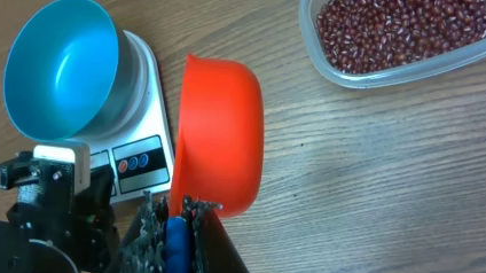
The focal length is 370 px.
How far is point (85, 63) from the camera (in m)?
0.480
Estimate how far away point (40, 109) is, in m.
0.458
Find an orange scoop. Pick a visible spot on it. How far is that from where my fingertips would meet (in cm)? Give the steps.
Where the fingertips would meet: pixel (187, 222), depth ≈ 9.5 cm
Orange scoop: pixel (218, 169), depth ≈ 11.7 cm
Forward = object depth - fingertip depth = 11.7 - 9.5 = 2.2 cm
Right of the fingertips ≈ 1.0 cm
Down from the fingertips ≈ -0.9 cm
Total distance = √(forward² + right² + down²) = √(2.2² + 1.0² + (-0.9)²) = 2.6 cm
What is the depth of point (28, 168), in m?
0.299
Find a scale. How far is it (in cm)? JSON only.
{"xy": [131, 148], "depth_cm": 44.4}
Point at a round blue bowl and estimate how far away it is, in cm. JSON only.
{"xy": [70, 65], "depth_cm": 48.7}
